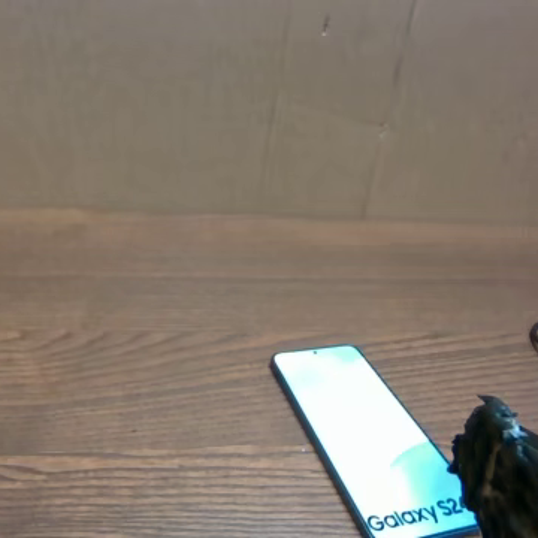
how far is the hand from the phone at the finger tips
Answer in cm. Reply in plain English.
The straight-line distance between the gripper tips and the phone is 24.3 centimeters.

